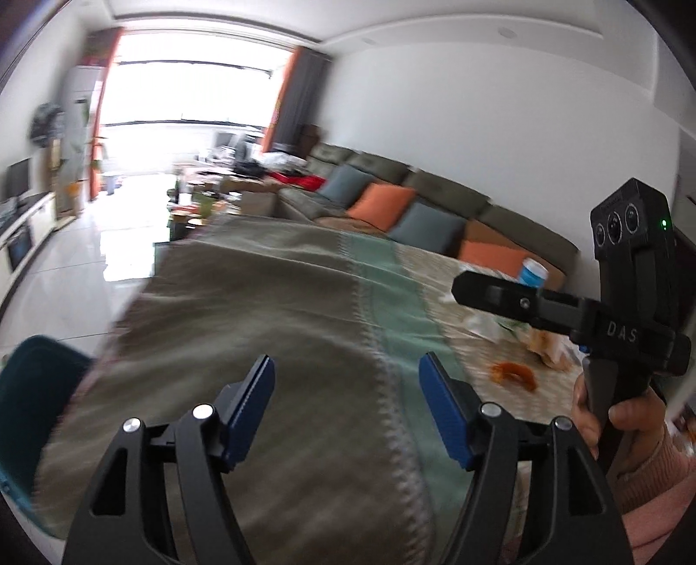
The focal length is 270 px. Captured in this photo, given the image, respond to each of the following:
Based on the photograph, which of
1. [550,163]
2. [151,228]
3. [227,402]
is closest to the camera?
[227,402]

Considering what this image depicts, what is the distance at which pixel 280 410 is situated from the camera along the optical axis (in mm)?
144

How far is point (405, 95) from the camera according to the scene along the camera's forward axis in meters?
1.990

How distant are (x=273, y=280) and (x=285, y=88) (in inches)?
138.08

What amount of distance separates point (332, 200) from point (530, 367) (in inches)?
79.06

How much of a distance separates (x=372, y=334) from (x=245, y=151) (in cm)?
421.0

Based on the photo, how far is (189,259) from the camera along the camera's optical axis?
0.732 feet

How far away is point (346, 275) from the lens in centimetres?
30.1

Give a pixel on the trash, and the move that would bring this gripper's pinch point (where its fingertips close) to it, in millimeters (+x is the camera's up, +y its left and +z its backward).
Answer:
[513, 372], offset (-54, -173, -105)

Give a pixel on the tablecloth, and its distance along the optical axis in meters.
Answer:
[270, 313], 0.214 meters

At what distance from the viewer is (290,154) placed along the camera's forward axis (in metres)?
2.910

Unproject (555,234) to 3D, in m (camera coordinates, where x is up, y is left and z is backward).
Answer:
(0.312, -1.179, -1.186)

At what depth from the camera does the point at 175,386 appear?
0.409 feet

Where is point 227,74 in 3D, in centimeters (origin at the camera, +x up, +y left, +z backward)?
(344.9, 198.0, -293.6)

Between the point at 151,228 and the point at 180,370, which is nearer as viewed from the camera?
the point at 180,370

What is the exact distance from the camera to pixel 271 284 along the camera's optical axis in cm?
24.9

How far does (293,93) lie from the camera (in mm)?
2693

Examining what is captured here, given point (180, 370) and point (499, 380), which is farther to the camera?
point (499, 380)

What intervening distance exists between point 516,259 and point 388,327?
126.0 cm
